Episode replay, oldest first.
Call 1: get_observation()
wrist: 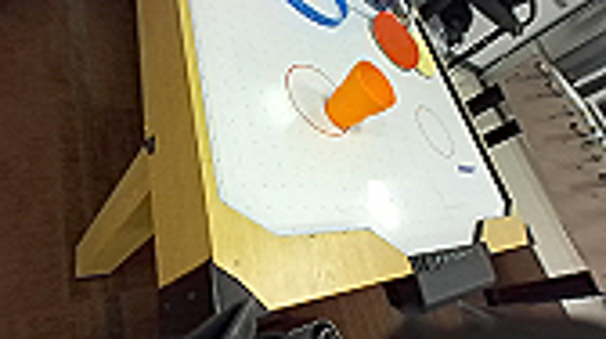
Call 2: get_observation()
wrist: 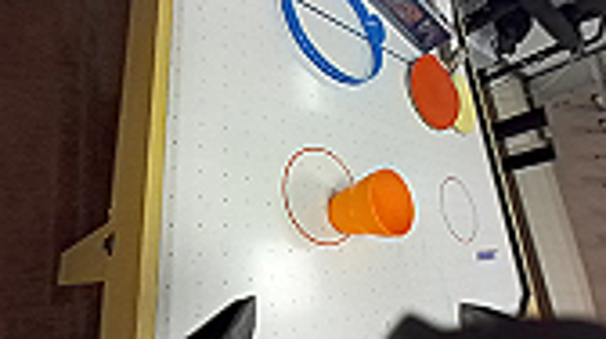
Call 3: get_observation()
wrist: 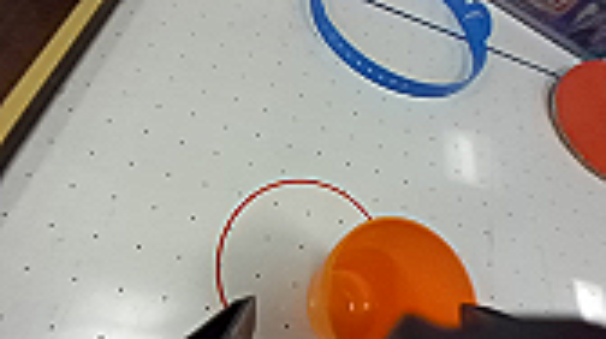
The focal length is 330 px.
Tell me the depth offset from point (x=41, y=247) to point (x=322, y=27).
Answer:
Roughly 12 cm.
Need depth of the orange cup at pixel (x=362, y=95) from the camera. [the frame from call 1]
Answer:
Roughly 43 cm.
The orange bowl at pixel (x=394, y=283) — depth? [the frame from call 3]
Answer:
Roughly 21 cm.
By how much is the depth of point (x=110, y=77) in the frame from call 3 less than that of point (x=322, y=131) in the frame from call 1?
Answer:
22 cm.
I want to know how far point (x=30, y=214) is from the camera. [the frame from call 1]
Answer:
Roughly 84 cm.
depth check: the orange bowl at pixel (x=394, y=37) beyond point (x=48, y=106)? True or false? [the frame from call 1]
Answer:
False.
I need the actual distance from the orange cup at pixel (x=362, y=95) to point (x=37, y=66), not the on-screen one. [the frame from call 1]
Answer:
Roughly 109 cm.
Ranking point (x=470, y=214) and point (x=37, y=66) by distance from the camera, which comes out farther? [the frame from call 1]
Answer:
Point (x=37, y=66).
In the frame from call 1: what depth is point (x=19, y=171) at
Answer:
Roughly 87 cm.
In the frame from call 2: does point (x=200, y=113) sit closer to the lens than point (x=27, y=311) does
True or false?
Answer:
True.
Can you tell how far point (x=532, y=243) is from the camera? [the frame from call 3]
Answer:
Roughly 29 cm.
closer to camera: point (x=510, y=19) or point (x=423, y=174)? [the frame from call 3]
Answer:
Point (x=423, y=174).
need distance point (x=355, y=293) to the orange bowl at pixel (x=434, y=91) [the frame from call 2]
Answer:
Roughly 46 cm.
